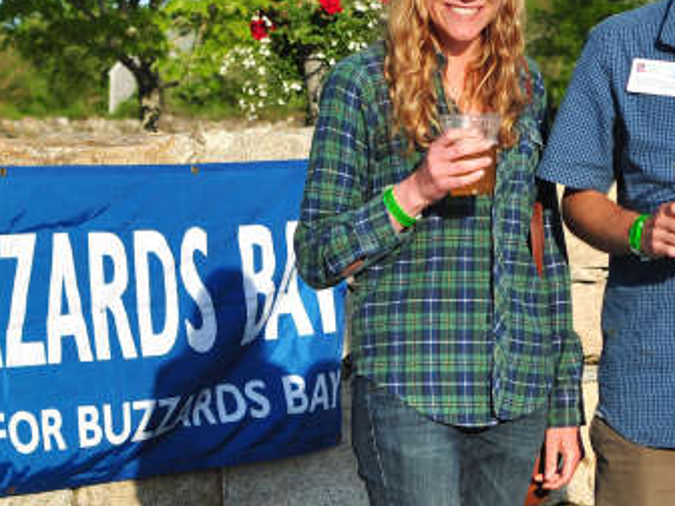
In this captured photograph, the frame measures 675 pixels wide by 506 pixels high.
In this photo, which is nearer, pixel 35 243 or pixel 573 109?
pixel 573 109

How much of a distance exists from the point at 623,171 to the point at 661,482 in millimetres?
610

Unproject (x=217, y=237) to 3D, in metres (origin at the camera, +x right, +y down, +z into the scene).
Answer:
(-0.44, -0.06, 5.42)

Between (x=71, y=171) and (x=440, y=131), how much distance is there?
263cm

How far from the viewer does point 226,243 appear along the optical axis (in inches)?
214

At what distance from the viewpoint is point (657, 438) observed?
276 cm

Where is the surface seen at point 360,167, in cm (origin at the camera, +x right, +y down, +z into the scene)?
(5, -17, 284)

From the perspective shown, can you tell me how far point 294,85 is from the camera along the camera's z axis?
8426 mm

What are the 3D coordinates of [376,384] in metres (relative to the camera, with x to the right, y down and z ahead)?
(0.07, 0.25, 2.81)

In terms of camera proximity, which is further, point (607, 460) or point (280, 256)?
point (280, 256)

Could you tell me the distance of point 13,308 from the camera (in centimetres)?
507

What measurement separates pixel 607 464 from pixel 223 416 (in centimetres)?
271

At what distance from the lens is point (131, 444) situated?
5.22 m

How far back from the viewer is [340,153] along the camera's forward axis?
2.83m

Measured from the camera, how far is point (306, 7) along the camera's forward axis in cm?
748

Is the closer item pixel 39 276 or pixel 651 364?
pixel 651 364

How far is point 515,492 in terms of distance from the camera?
114 inches

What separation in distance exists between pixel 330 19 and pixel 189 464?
2.93m

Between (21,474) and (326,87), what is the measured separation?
2.62 m

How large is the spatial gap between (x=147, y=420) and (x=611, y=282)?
2666 mm

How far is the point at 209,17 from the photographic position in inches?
580
